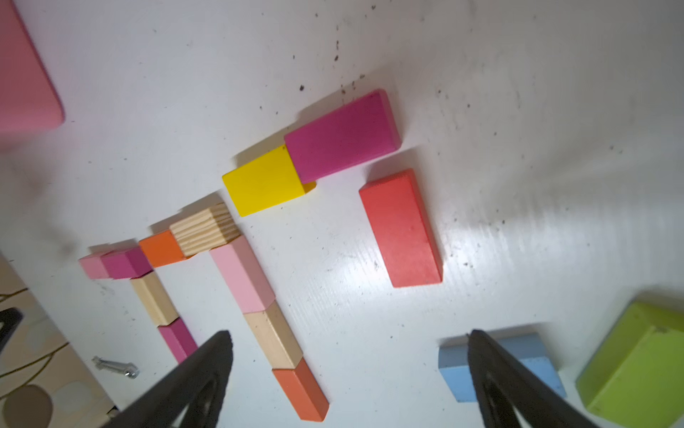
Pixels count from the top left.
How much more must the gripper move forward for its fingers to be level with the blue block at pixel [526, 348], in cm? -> 2.5
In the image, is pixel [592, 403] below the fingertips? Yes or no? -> Yes.
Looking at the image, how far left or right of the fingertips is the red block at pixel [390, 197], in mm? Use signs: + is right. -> 22
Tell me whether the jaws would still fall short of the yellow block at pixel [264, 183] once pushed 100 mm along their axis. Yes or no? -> No.
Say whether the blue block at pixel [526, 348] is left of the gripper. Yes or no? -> No.
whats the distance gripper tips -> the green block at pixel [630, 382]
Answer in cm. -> 13.8
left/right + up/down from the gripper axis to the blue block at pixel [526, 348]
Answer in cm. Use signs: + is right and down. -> 9.9, 3.6
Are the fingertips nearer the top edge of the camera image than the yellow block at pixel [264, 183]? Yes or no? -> No.
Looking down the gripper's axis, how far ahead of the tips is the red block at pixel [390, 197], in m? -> 0.054
